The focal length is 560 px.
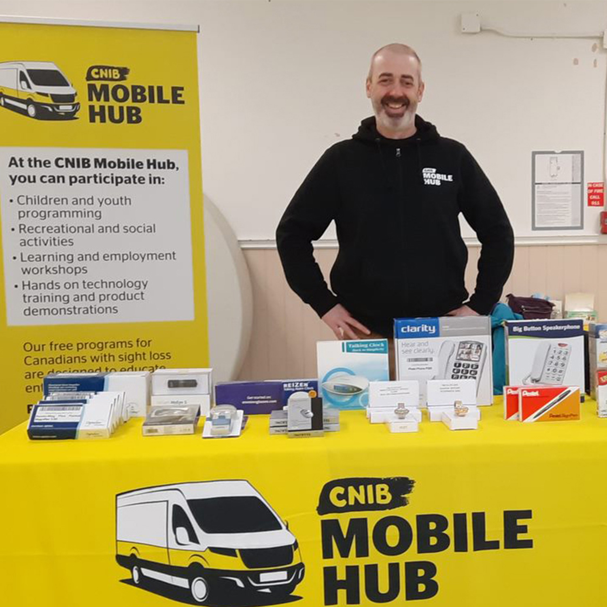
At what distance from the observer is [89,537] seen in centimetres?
113

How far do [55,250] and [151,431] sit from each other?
1.07m

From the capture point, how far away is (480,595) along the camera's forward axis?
116 centimetres

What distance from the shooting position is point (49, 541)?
1121mm

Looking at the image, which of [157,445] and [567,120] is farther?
[567,120]

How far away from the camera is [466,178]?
2.01 m

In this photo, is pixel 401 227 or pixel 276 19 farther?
pixel 276 19

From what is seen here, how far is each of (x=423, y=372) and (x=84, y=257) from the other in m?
1.32

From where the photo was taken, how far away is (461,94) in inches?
123

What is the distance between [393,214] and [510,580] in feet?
3.79

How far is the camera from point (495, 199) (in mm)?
2059

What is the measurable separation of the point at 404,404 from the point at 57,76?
5.46ft

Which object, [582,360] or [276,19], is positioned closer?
[582,360]

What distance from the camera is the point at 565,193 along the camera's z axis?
3.21 meters

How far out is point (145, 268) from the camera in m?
2.10

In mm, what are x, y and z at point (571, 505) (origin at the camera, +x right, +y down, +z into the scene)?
(559, 422, 1171)

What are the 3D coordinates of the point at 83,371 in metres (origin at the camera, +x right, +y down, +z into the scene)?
(-0.83, 0.25, 2.11)

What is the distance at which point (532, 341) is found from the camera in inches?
55.9

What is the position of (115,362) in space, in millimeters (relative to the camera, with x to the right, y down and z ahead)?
(-710, 224, 2123)

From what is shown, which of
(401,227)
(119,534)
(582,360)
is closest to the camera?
(119,534)

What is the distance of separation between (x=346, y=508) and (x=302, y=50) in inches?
103

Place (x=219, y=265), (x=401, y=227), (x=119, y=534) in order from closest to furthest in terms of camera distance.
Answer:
(x=119, y=534)
(x=401, y=227)
(x=219, y=265)

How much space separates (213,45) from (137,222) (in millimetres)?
1454
